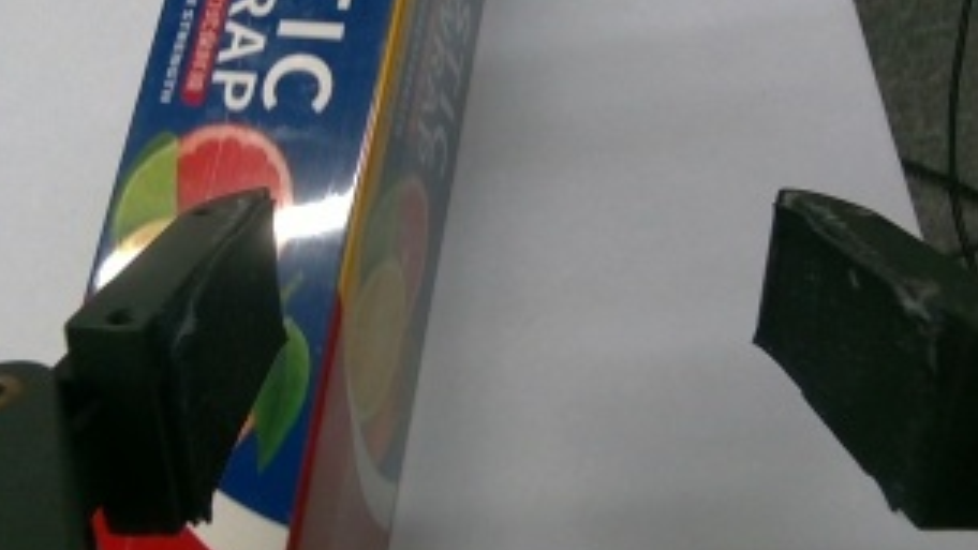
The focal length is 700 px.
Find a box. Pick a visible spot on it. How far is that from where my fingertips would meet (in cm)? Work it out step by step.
Where the fingertips would meet: at (536, 262), depth ≈ 11.2 cm
Box: at (304, 85), depth ≈ 13.1 cm
Ahead = object depth − fingertip depth = 13.1 − 11.2 = 1.9 cm
Right of the fingertips ≈ -4.2 cm
Down from the fingertips ≈ -3.2 cm
Straight-line distance = √(ahead² + right² + down²) = √(1.9² + (-4.2)² + (-3.2)²) = 5.6 cm
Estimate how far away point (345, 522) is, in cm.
13.1
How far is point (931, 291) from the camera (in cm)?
7.0
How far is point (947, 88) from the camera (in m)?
0.79
